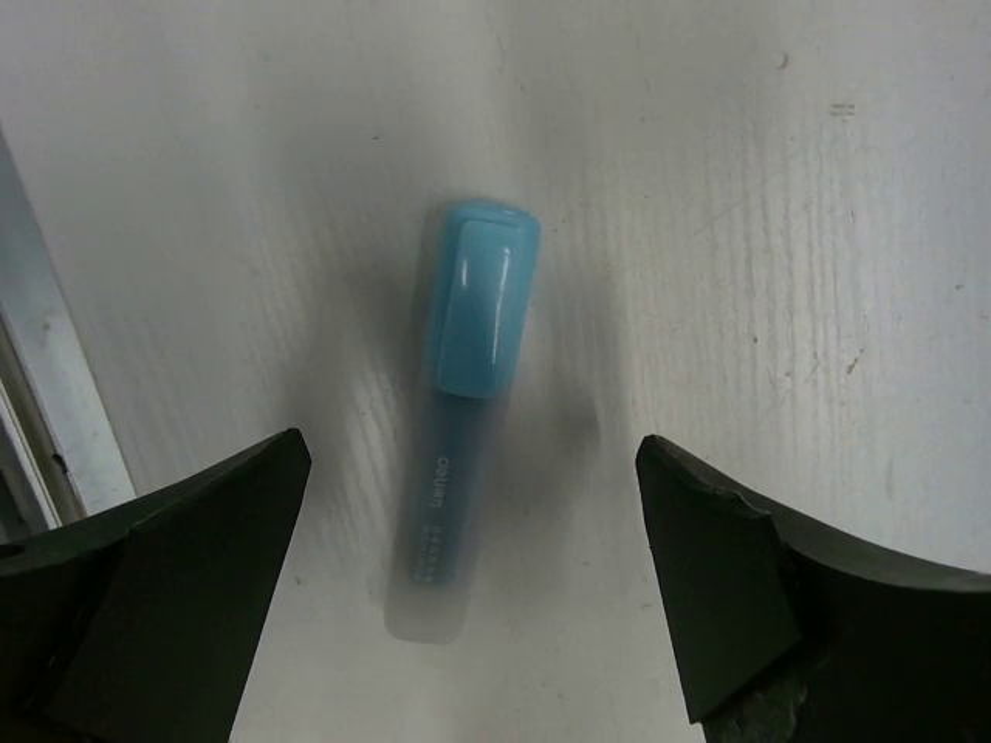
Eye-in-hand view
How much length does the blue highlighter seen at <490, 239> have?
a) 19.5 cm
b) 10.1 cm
b

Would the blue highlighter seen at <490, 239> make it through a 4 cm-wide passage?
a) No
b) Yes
b

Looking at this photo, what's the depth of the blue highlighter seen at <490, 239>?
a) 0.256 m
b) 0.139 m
b

